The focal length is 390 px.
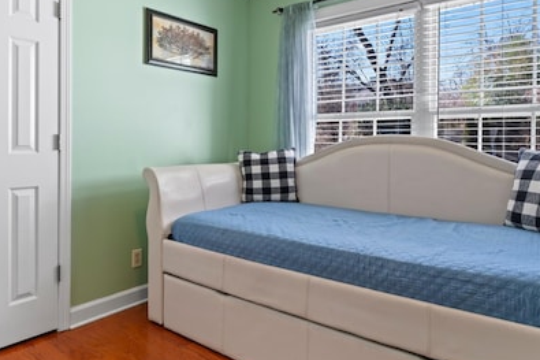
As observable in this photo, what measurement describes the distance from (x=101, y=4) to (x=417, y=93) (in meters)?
2.16

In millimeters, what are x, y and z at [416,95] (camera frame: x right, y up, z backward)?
(998, 589, -2685)

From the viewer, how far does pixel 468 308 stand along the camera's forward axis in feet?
4.70

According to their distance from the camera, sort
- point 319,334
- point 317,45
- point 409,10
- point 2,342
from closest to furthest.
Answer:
point 319,334 → point 2,342 → point 409,10 → point 317,45

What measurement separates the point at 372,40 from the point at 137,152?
74.2 inches

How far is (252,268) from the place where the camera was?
6.49ft

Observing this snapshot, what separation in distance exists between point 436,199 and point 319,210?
696 millimetres

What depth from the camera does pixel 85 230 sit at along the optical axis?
243 centimetres

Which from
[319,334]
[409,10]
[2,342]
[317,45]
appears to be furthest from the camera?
[317,45]

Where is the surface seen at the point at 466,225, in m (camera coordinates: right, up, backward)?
(1.02, -0.22, -2.12)

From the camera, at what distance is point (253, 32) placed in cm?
345

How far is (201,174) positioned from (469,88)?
5.93 feet

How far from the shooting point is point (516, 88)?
233 centimetres

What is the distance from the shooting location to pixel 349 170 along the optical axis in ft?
8.79

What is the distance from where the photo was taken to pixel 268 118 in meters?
3.41

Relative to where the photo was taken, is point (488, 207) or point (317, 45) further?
point (317, 45)

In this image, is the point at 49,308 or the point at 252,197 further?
the point at 252,197

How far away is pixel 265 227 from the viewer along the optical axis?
207 cm

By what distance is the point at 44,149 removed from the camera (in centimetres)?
217

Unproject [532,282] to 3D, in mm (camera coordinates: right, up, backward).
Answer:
(847, -324, -1346)

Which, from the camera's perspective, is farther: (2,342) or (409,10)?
(409,10)

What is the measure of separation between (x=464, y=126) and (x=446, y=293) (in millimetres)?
1431

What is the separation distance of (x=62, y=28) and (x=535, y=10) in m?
2.73
